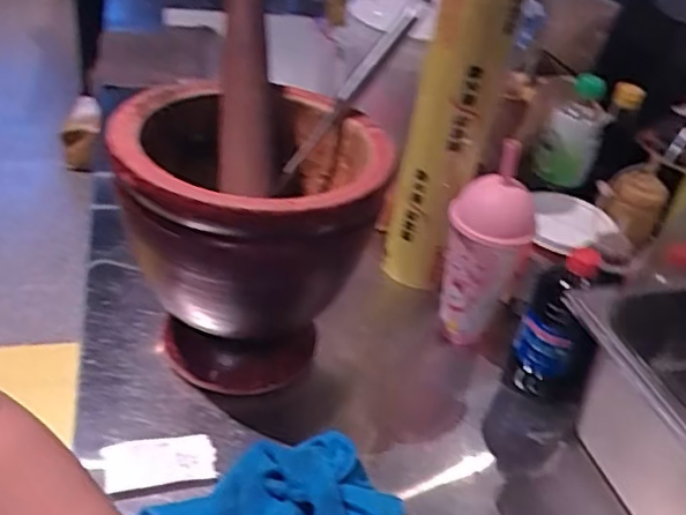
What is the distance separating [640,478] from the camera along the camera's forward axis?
59.6cm

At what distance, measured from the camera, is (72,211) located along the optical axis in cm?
212.5

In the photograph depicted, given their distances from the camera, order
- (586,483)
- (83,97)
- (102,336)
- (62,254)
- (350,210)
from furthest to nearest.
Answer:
(83,97)
(62,254)
(102,336)
(586,483)
(350,210)

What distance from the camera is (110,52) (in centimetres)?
128.9

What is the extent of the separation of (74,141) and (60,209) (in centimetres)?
25.9

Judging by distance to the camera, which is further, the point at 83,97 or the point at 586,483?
the point at 83,97

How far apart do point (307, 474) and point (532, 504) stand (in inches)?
8.79

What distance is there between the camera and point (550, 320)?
2.154 ft

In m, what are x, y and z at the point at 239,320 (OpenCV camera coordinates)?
(-0.088, 0.054, 0.580)

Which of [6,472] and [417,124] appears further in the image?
[417,124]

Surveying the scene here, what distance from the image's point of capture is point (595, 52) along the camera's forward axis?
98.2 cm

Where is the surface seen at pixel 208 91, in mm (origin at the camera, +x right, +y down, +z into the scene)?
(-122, -150, 617)

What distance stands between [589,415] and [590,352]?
0.058 metres

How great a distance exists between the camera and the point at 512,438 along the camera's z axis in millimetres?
675

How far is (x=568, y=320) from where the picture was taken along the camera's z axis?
0.637m

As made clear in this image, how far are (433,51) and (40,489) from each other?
1.801ft

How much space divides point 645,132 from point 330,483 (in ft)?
1.955

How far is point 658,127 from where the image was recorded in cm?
83.9

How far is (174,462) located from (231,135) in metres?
0.300

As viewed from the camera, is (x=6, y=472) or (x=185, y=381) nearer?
(x=6, y=472)

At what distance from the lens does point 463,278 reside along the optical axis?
70.4 centimetres

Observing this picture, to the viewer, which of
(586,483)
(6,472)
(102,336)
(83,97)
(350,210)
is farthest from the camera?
(83,97)

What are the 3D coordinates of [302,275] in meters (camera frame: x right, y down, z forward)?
(-0.032, 0.014, 0.530)
